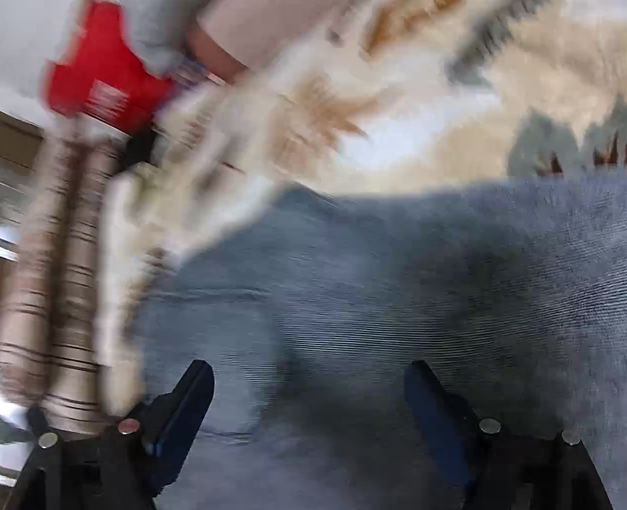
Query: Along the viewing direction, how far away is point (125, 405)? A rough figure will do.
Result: around 321 mm
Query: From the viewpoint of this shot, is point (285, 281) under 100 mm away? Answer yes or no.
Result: no
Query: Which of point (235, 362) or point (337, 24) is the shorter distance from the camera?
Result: point (235, 362)
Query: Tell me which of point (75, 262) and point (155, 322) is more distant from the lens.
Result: point (75, 262)
